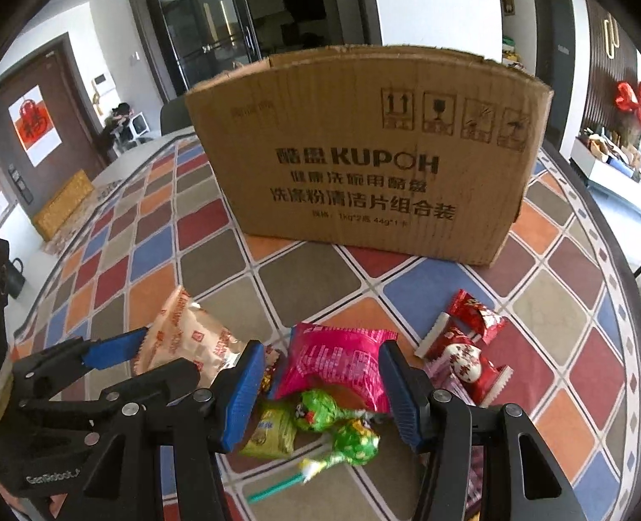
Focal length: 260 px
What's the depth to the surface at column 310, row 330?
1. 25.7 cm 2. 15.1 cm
2
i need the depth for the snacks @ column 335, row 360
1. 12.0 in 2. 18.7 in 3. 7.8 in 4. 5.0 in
4
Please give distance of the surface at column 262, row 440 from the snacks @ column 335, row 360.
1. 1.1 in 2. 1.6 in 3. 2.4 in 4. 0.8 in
3
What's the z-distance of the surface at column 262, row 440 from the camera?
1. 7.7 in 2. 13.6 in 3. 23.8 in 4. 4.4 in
4
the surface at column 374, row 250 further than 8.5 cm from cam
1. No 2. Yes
2
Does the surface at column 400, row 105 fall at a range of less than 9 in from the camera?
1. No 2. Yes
2
